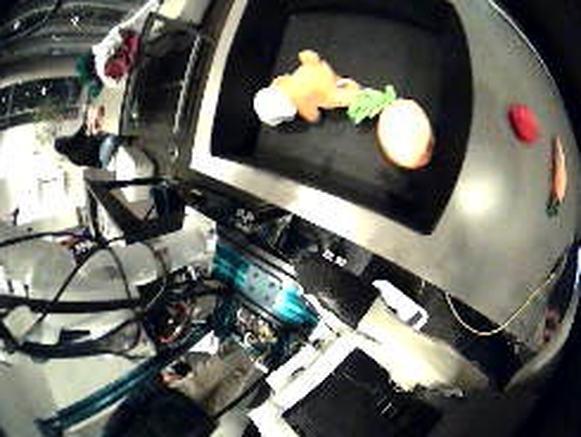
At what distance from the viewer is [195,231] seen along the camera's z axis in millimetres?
445

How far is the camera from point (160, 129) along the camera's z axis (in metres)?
1.49

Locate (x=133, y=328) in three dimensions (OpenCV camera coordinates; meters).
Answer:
(-0.380, 0.282, 0.287)

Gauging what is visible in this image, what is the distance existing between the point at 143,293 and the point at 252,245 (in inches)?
15.59

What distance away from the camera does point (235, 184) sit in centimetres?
45.6

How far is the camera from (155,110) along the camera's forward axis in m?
1.48

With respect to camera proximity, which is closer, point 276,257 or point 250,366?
point 276,257

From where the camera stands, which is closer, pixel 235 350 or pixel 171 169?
pixel 235 350

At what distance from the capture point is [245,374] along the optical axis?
0.95 metres

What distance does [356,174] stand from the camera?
0.33m

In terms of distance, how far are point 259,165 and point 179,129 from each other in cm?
146.6

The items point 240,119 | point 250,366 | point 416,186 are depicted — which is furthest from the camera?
point 250,366

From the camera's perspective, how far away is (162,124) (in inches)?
57.65

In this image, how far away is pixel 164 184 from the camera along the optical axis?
115.0 centimetres

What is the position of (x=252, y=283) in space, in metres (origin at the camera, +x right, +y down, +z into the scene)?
(-0.092, 0.164, 0.422)

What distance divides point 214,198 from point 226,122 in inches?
32.88

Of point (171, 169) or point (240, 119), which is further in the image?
point (171, 169)

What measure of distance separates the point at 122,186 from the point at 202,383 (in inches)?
55.72

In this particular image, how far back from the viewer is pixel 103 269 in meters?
0.20

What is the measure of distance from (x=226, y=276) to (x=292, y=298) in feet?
0.66

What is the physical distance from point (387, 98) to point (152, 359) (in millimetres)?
894

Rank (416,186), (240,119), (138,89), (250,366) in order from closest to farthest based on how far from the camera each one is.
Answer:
(416,186), (240,119), (250,366), (138,89)

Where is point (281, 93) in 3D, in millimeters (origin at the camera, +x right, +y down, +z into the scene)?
(-9, -217, 274)
